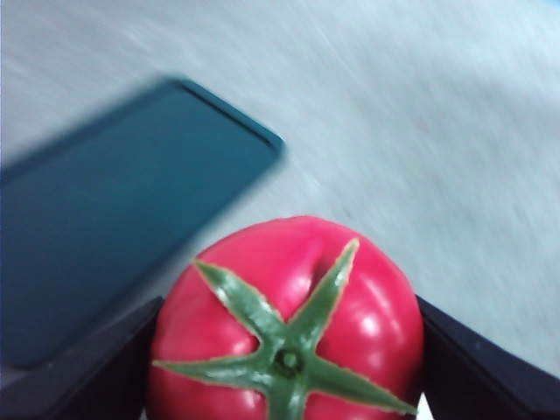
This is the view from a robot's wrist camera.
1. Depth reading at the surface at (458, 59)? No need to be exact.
about 542 mm
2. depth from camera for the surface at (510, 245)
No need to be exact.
about 360 mm
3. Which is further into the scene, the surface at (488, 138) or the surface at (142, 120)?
the surface at (488, 138)
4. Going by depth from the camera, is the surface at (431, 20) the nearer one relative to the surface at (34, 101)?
nope
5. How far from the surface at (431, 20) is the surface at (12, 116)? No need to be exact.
about 559 mm
